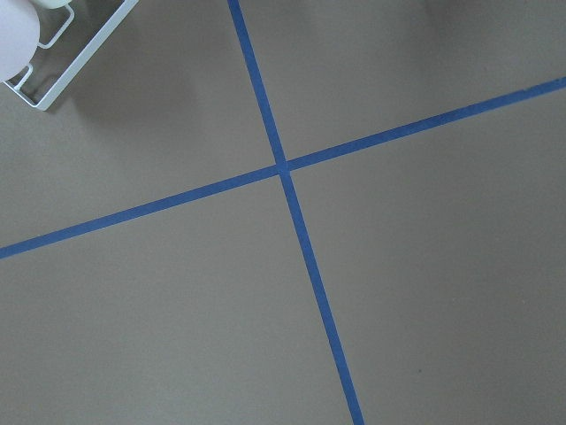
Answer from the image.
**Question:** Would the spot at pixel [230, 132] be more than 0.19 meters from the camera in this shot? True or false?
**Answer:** true

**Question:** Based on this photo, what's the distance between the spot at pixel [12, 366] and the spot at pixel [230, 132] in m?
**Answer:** 0.308 meters

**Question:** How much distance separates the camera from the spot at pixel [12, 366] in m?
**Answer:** 0.395 meters

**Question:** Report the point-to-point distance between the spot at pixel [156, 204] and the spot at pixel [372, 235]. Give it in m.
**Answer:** 0.205 meters

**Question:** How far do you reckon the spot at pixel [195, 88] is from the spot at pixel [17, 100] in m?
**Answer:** 0.173 meters

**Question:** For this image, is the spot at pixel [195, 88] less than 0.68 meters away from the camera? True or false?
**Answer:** true

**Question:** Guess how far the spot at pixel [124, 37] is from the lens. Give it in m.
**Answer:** 0.386 meters

